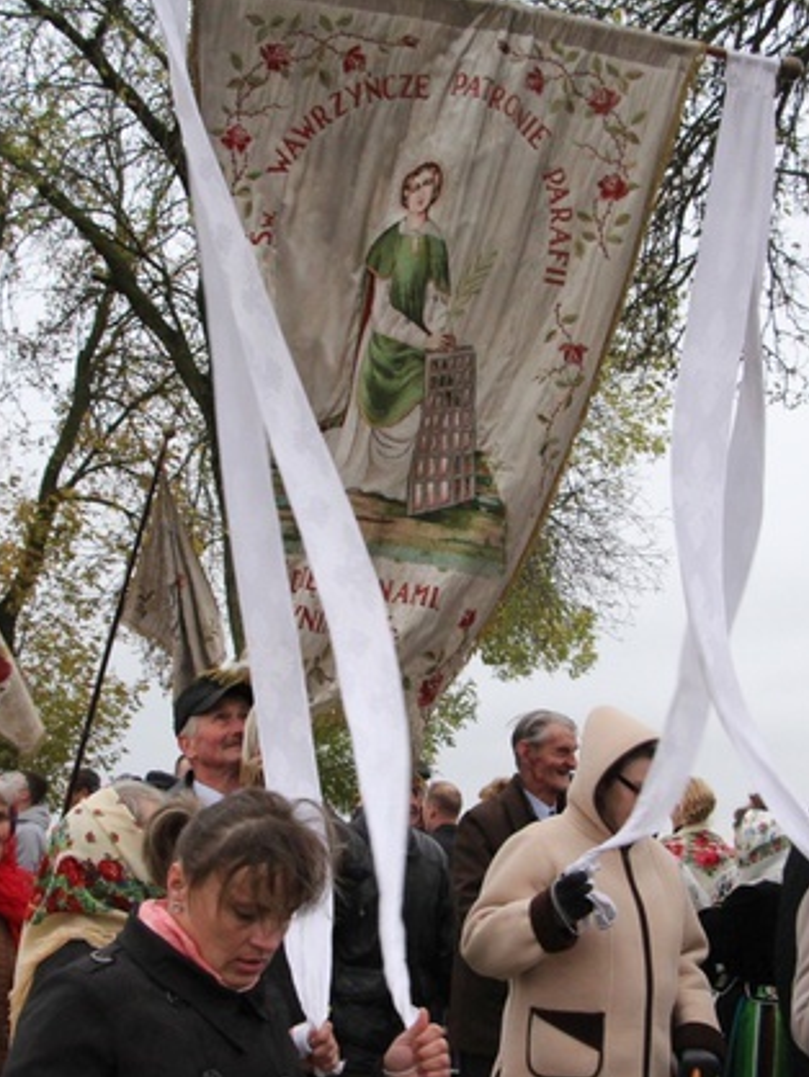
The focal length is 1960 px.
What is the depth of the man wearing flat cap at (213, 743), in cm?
528.5
